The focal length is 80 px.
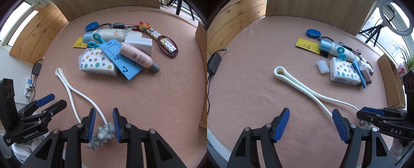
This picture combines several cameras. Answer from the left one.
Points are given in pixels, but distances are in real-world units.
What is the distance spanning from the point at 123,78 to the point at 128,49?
0.052 metres

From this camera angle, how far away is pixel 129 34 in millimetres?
125

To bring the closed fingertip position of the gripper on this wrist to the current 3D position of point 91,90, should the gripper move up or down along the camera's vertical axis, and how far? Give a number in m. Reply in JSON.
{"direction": "up", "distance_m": 0.036}

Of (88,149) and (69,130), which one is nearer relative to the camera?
(69,130)

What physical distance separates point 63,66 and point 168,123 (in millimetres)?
295

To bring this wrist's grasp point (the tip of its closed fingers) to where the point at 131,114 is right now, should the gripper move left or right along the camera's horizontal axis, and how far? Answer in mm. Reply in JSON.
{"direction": "right", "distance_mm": 44}

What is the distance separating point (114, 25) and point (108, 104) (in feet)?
0.646

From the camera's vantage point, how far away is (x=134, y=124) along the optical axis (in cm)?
11.4

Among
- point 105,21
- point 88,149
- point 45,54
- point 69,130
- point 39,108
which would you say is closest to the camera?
point 69,130

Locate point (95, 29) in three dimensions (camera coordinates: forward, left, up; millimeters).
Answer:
(197, 27, 188)

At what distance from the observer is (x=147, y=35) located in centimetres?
13.1

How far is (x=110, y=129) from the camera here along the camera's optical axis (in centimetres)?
11.1

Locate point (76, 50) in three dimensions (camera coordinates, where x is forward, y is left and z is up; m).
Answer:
(0.213, 0.083, 0.121)

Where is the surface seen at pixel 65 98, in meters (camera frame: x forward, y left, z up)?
(0.187, 0.097, -0.023)

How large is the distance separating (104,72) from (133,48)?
0.205 ft

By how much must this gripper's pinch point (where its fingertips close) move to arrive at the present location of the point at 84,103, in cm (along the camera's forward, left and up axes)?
(3.2, 4.2, 0.9)

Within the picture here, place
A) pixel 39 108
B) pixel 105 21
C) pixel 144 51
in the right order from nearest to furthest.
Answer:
pixel 144 51
pixel 105 21
pixel 39 108

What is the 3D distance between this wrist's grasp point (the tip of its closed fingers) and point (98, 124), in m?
0.031

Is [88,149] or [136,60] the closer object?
[136,60]

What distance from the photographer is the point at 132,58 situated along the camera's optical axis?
0.109 m

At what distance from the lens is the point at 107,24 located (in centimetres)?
19.0

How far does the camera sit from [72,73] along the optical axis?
19.5 cm

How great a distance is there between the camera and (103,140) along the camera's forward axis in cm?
10.0

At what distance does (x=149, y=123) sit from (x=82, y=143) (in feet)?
0.467

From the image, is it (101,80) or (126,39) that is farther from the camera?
(101,80)

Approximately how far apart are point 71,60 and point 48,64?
7.11 inches

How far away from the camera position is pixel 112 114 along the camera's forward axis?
13.3cm
